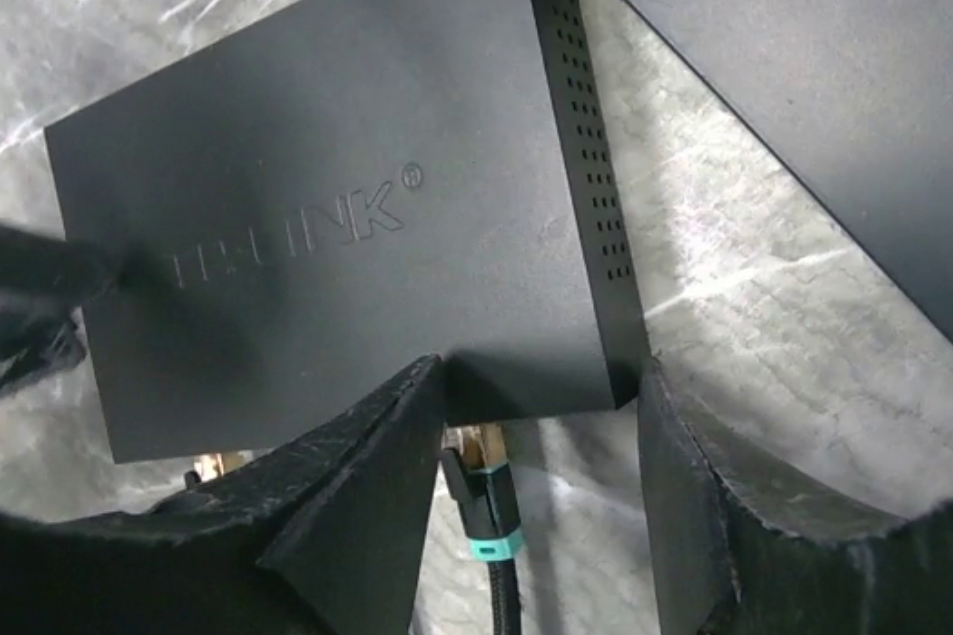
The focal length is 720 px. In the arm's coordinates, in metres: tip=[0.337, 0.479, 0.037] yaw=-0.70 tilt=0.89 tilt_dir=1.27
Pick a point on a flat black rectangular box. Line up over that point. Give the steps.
Flat black rectangular box: at (841, 73)
Going straight down, the gripper lands at: (538, 375)
Gap right in the image ≈ 0.059 m
Gap up in the image ≈ 0.055 m
Image right, in the arm's axes = (cos(yaw), sin(yaw)) = (cos(-0.70), sin(-0.70)) = (0.765, -0.644)
Image up, in the arm's axes = (-sin(yaw), cos(yaw)) = (0.644, 0.765)
Move = gap right × image right + gap up × image up = 0.059 × (0.765, -0.644) + 0.055 × (0.644, 0.765) = (0.081, 0.004) m
New position = tip + move = (0.337, 0.479) + (0.081, 0.004) = (0.418, 0.483) m
Distance to move = √(0.081² + 0.004²) = 0.081 m
Already lined up (within 0.02 m)? 0.081 ≥ 0.02, so no
